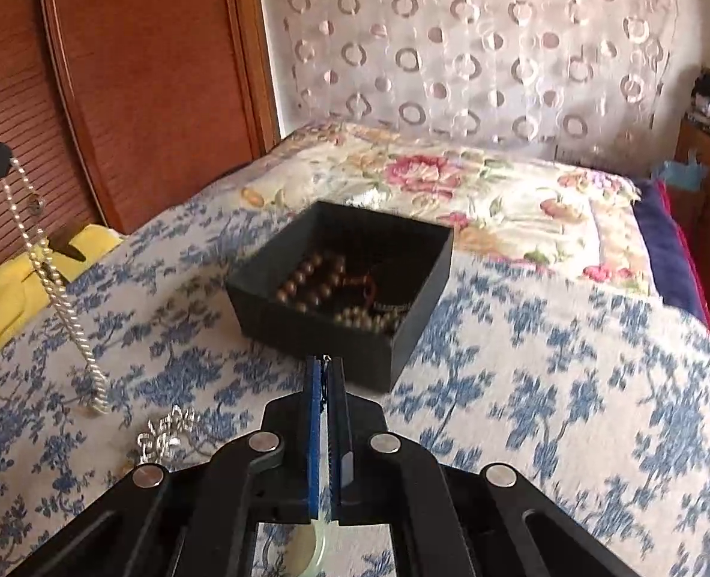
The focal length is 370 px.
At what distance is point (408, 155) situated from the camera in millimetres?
1258

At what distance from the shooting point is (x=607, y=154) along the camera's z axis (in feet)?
5.219

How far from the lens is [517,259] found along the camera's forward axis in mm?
769

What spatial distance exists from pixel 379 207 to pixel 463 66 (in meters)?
1.277

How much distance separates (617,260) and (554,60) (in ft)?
4.344

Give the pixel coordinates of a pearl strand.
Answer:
(52, 281)

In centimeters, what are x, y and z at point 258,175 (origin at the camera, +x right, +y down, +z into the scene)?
(-29.0, -34.6, 106.5)

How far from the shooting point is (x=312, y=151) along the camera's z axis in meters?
1.241

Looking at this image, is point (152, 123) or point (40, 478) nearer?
point (40, 478)

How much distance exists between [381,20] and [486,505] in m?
2.172

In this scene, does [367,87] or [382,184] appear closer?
[382,184]

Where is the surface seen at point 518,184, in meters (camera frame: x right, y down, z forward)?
(0.526, -0.324, 1.068)

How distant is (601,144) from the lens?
1580 millimetres

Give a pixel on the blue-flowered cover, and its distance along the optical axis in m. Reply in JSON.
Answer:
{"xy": [535, 401], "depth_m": 0.220}

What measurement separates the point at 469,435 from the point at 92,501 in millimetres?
252

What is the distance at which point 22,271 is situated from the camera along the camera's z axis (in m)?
0.472

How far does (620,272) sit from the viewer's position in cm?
72.0

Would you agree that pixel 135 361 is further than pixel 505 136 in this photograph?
No

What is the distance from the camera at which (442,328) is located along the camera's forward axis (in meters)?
0.277
